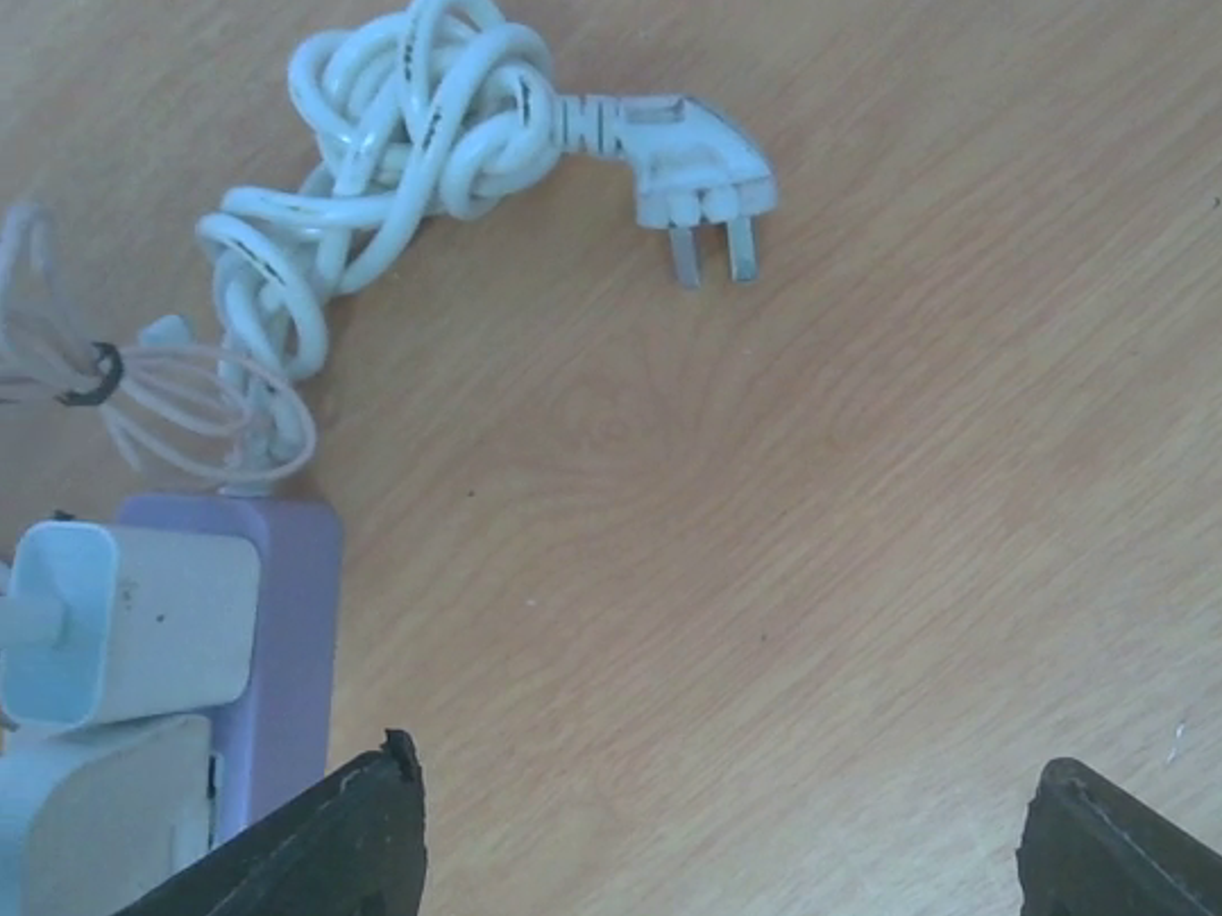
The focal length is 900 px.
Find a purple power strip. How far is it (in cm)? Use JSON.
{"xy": [273, 735], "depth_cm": 22.2}
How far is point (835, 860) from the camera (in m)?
0.22
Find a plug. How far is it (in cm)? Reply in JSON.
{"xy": [701, 173], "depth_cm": 20.7}
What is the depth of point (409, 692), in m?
0.24
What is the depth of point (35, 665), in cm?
18.2
